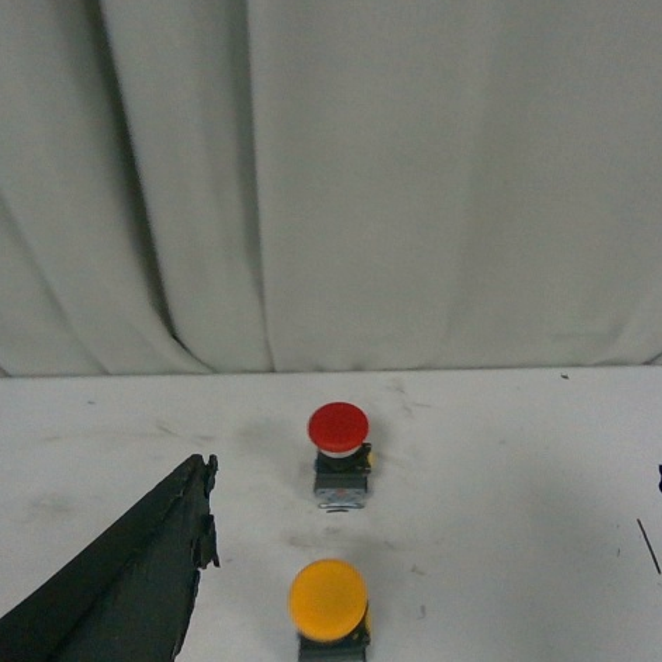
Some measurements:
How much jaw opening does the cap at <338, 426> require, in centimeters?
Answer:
3.7cm
